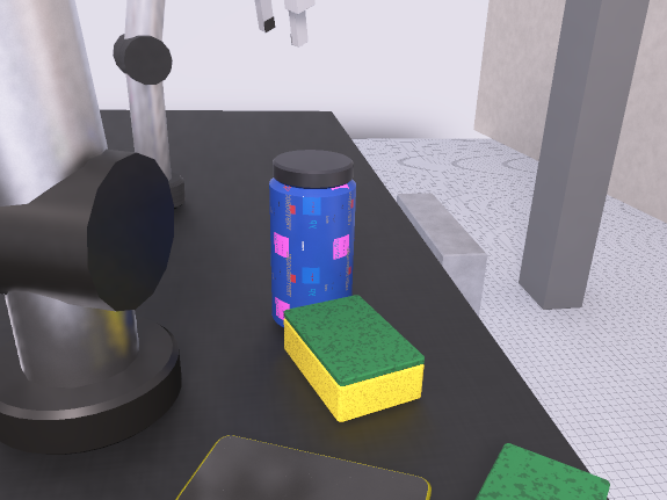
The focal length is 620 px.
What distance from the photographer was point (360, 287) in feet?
2.055

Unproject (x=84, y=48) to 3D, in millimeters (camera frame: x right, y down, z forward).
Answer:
(-139, -113, 357)

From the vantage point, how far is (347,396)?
1.393 ft

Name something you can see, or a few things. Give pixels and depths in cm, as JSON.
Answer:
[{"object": "jar", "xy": [311, 229], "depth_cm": 49.3}, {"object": "sponge", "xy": [353, 356], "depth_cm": 44.4}]

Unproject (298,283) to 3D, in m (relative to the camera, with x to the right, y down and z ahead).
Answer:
(-0.028, 0.028, 0.514)

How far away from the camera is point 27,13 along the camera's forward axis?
31.4 centimetres

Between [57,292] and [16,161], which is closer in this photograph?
[16,161]

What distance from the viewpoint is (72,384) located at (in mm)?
409

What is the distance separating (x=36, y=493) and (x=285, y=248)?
0.790 ft

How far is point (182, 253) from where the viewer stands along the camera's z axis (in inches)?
27.24

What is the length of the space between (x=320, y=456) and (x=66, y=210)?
21.0 cm

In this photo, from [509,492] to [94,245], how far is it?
10.58 inches

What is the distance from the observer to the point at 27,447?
0.397 metres

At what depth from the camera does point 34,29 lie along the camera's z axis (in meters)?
0.319

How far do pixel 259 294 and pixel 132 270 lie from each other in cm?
22.3

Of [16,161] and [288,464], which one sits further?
[288,464]

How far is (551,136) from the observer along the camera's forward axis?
7.811ft
